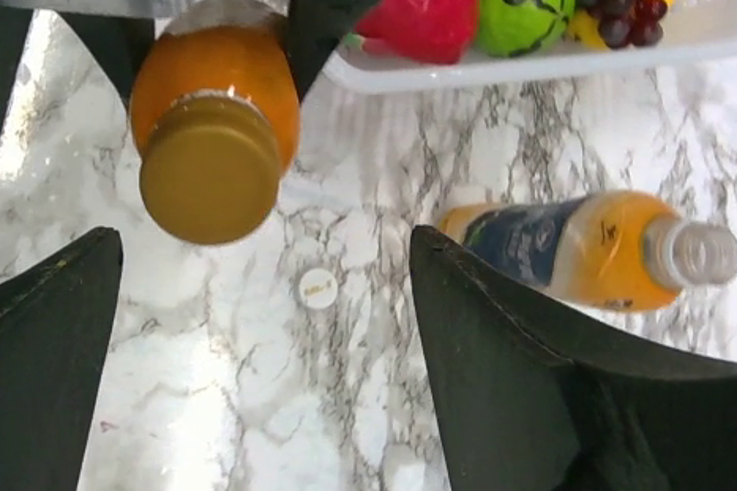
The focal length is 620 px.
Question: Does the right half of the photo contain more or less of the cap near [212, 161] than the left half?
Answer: less

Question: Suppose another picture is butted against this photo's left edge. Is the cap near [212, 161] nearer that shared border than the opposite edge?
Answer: yes

